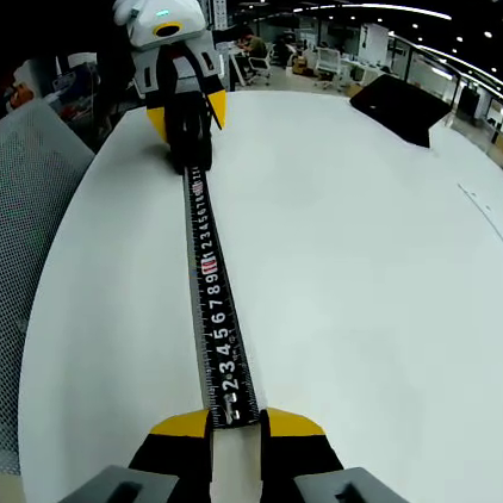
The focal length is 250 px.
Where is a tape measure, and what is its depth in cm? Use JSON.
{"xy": [223, 359], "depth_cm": 13.5}
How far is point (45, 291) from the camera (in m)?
0.177
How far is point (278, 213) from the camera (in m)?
0.214
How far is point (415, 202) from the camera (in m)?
0.232
